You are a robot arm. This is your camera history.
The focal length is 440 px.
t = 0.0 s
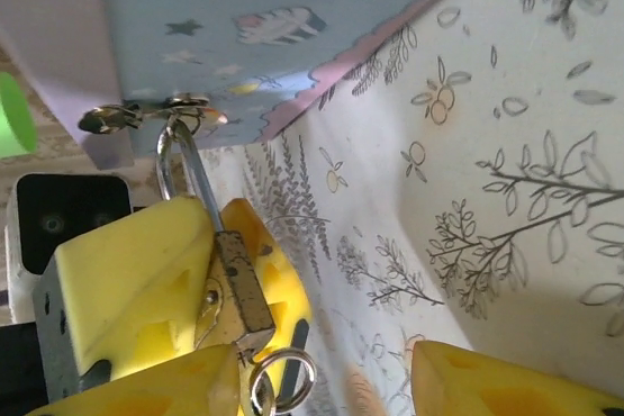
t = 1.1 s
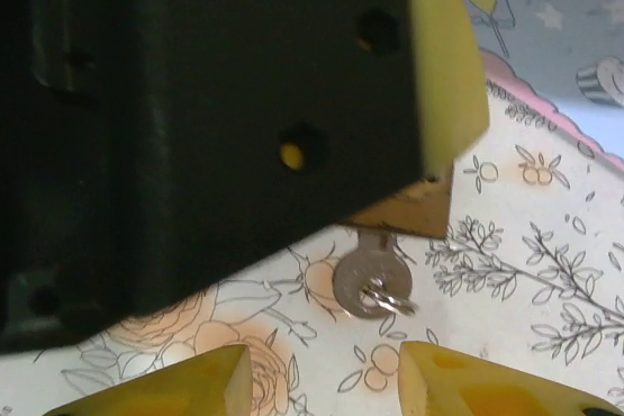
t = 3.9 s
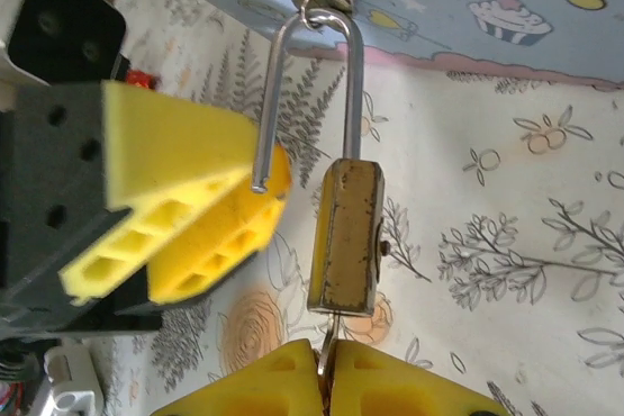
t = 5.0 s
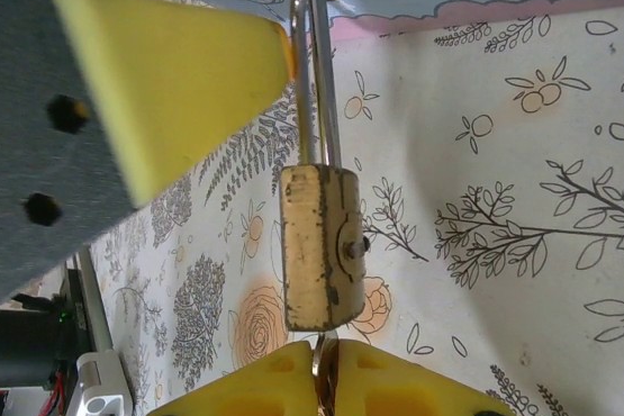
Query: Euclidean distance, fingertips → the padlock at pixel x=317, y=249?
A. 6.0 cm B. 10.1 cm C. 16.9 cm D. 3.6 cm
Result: D
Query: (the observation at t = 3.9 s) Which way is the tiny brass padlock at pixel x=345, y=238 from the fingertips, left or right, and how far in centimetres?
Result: 0.3 cm right
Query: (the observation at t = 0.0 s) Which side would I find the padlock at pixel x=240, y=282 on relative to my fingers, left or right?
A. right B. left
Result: B
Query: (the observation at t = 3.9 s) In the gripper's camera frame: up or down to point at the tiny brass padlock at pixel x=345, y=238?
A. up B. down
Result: A
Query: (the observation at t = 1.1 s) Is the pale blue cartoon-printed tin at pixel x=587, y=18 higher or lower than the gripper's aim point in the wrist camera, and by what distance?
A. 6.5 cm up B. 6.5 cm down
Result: A
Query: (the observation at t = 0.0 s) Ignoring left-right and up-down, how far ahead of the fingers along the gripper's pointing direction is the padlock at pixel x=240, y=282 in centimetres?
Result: 1.1 cm
